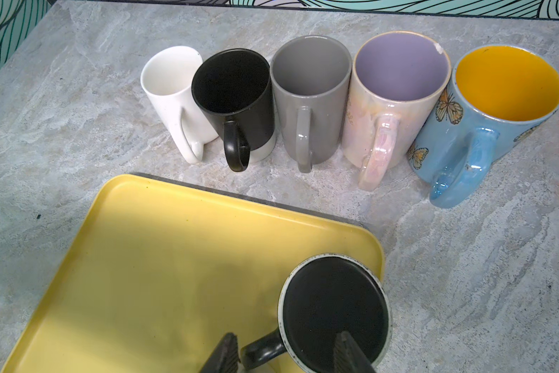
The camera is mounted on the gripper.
Q: Compared with the spot now at the image centre, does the pearly pink mug at pixel (376, 121) slip out of the picture later or earlier when the camera turns left?
A: earlier
Q: Which horizontal direction in the camera image points from the tapered black mug at pixel (233, 95) toward the blue butterfly mug at pixel (450, 139): left or right?
A: right
Q: In Hebrew reading order, which of the matte black mug at pixel (334, 316) or the tapered black mug at pixel (233, 95) would be read first?
A: the matte black mug
Q: With the camera held level facing south, which way from centre lies the pearly pink mug at pixel (376, 121), east or west?
A: west
Q: Would pulling the blue butterfly mug at pixel (450, 139) toward the matte black mug at pixel (334, 316) mean dragging it to the left in the image?
A: yes
